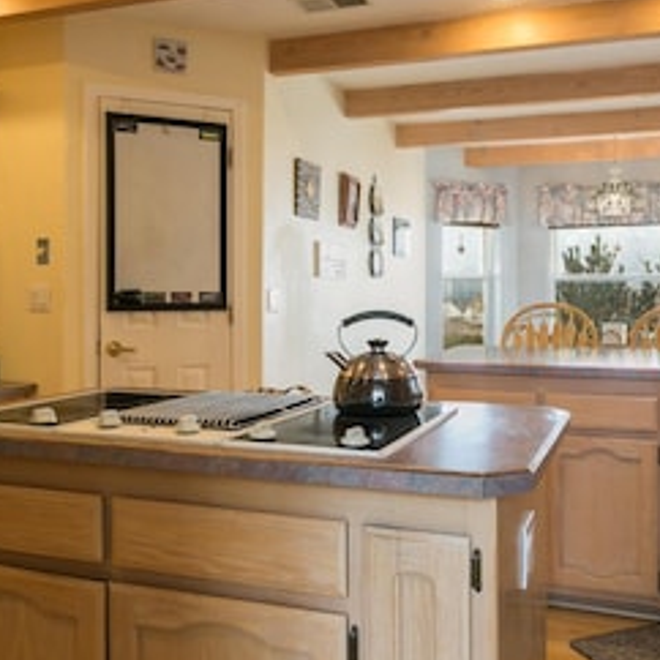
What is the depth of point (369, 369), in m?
1.649
